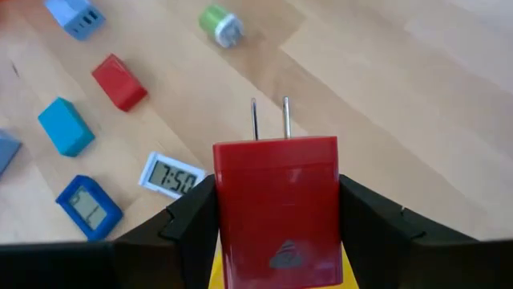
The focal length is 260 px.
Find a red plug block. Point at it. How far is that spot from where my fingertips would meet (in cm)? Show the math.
Where the fingertips would meet: pixel (280, 187), depth ≈ 10.9 cm
Red plug block: pixel (122, 87), depth ≈ 27.9 cm
Ahead = object depth - fingertip depth = 27.9 - 10.9 = 17.0 cm
Right of the fingertips ≈ -15.4 cm
Down from the fingertips ≈ -7.8 cm
Total distance = √(ahead² + right² + down²) = √(17.0² + (-15.4)² + (-7.8)²) = 24.2 cm
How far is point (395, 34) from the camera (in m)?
0.25
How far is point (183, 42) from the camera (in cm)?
29.8
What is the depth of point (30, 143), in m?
0.30
